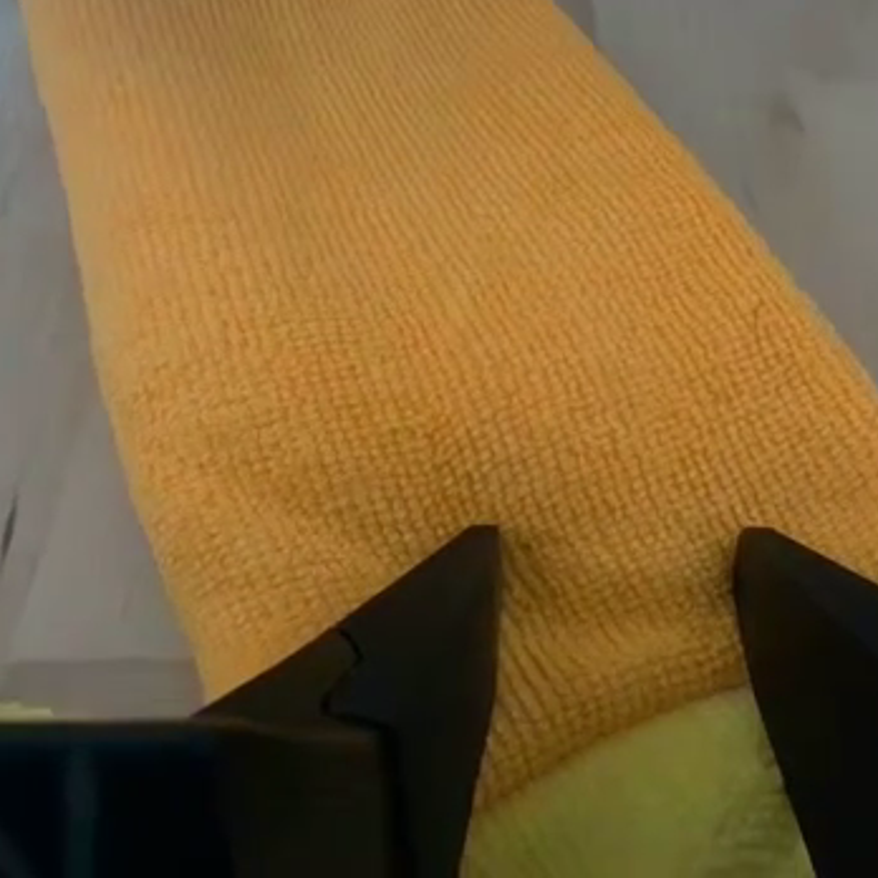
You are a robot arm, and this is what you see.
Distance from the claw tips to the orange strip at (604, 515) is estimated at 1 cm.
